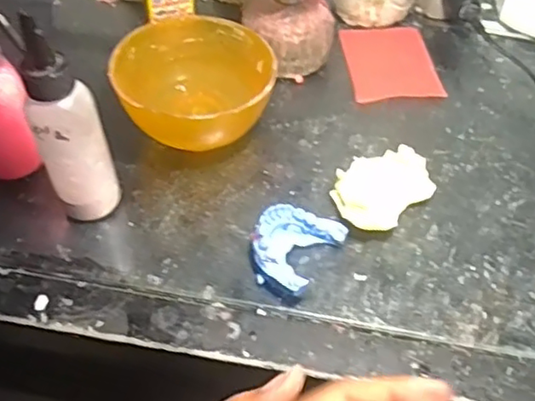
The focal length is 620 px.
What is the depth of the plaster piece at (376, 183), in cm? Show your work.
Edges: (336, 208), (426, 160)
Actual span ≈ 7.2 cm
Span in pixels = sqrt((426 - 336)^2 + (208 - 160)^2) = 102 px
Distance = focal length * actual span / span in pixels = 620 * 7.2 / 102 = 43.8 cm
